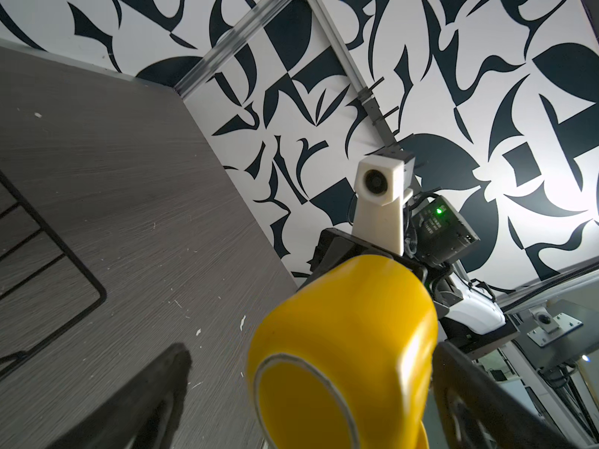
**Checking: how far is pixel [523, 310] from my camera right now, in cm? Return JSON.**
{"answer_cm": 70.3}

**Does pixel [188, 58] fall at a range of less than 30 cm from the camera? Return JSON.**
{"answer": false}

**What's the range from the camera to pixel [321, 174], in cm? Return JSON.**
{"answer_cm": 78.3}

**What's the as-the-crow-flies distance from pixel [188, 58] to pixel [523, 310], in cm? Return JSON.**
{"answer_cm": 116.3}

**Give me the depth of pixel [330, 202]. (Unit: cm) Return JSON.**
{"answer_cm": 79.9}

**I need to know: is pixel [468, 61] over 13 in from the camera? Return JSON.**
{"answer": true}

